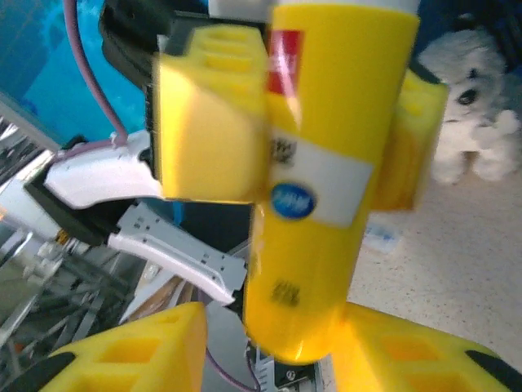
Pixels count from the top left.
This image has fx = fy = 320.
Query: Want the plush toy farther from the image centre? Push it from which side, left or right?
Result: Left.
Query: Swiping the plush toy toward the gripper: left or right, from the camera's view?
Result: Left.
